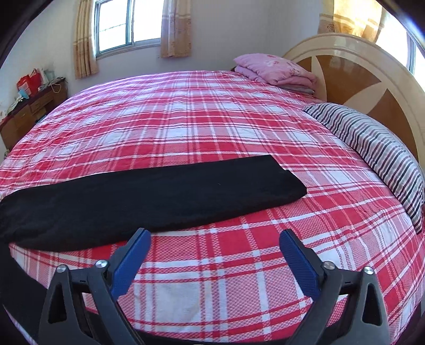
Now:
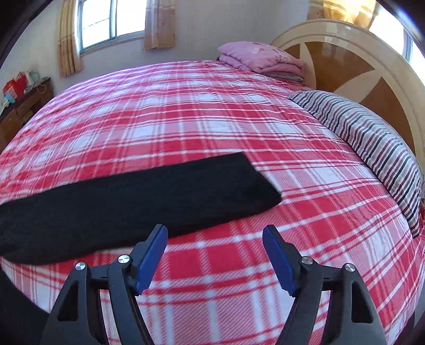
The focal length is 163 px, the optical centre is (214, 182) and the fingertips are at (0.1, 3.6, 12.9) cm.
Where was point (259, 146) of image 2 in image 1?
[282, 151]
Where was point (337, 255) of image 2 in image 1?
[353, 237]
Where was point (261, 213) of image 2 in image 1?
[290, 203]
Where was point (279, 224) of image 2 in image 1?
[305, 212]
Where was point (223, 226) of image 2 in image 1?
[260, 213]
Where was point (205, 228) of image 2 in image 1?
[242, 215]
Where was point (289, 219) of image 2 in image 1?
[313, 209]
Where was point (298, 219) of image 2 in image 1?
[320, 209]
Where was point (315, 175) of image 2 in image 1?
[329, 176]
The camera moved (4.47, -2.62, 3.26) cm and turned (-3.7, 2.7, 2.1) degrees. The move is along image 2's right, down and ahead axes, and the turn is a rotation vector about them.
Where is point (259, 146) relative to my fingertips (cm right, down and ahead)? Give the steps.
In image 1: (282, 151)
Lens distortion: too large to triangulate
Depth by eye: about 30.4 cm
Right of the camera: about 8.8 cm
Down from the camera: about -7.0 cm
Offset = (right, down, depth) - fingertips = (8.8, -7.0, 30.4) - (0.1, 3.6, 12.9) = (8.7, -10.6, 17.5) cm
Between the fingers? no
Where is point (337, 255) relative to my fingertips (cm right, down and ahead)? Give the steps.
In image 1: (353, 237)
Lens distortion: too large to triangulate
Depth by eye: about 14.0 cm
Right of the camera: about 14.9 cm
Down from the camera: about 8.8 cm
Offset = (right, down, depth) - fingertips = (14.9, 8.8, 14.0) - (0.1, 3.6, 12.9) = (14.8, 5.2, 1.1) cm
Between the fingers? no
